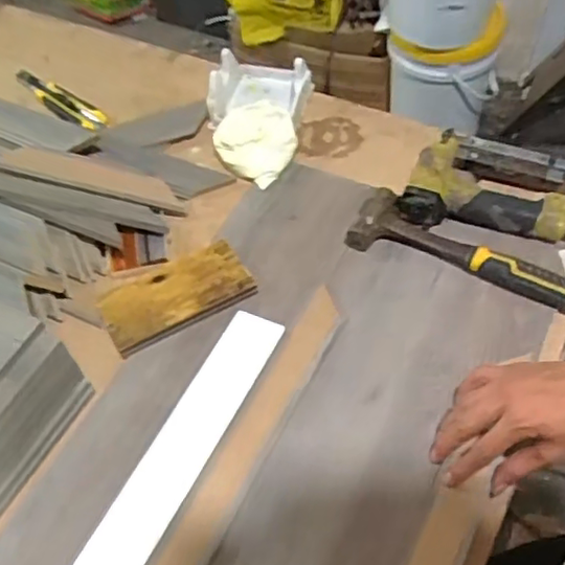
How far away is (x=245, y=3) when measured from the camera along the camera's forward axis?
2.036m

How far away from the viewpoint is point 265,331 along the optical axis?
0.630m

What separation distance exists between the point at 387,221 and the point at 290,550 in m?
0.360

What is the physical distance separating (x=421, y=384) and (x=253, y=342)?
0.165m

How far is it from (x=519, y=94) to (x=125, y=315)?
1.912 meters

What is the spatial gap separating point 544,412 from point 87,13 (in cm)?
256.5

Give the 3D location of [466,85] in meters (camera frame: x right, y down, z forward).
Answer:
(0.506, -0.518, 1.844)

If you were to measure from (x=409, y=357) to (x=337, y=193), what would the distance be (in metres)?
0.234

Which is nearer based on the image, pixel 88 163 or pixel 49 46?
pixel 88 163

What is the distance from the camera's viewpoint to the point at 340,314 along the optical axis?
24.98 inches

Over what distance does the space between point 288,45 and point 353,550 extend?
1.818m

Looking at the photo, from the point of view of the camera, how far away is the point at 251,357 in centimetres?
61.1

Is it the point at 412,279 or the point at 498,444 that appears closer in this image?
the point at 498,444

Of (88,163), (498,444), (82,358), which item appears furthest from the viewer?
(88,163)

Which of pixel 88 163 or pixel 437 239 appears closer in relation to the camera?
pixel 437 239

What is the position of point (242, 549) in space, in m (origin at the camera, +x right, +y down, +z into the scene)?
(-0.032, 0.219, 0.494)

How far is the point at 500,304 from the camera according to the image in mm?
644

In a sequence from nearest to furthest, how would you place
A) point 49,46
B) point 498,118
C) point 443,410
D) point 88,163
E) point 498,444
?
1. point 498,444
2. point 443,410
3. point 88,163
4. point 49,46
5. point 498,118

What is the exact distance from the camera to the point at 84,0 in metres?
2.569

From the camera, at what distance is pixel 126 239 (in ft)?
2.355

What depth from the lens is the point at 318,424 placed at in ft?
1.852

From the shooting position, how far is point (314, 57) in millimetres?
1973

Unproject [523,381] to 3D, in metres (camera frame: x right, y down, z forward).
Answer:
(0.190, 0.079, 0.489)
